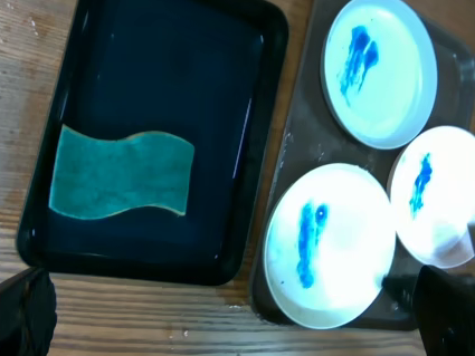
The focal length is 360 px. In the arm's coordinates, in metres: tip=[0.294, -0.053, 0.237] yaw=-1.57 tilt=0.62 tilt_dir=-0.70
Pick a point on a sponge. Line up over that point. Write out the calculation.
Sponge: at (123, 173)
Where the gripper would land: (119, 198)
Gap right in the image ≈ 0.003 m
Gap up in the image ≈ 0.021 m
Image right, in the arm's axes = (cos(yaw), sin(yaw)) = (cos(-1.57), sin(-1.57)) = (0.001, -1.000)
Image up, in the arm's axes = (-sin(yaw), cos(yaw)) = (1.000, 0.001)
Move = gap right × image right + gap up × image up = 0.003 × (0.001, -1.000) + 0.021 × (1.000, 0.001) = (0.021, -0.003) m
New position = tip + move = (0.294, -0.053) + (0.021, -0.003) = (0.315, -0.056) m
Length of the move = √(0.021² + (-0.003)²) = 0.021 m
Already lined up (within 0.02 m)? 0.021 ≥ 0.02, so no
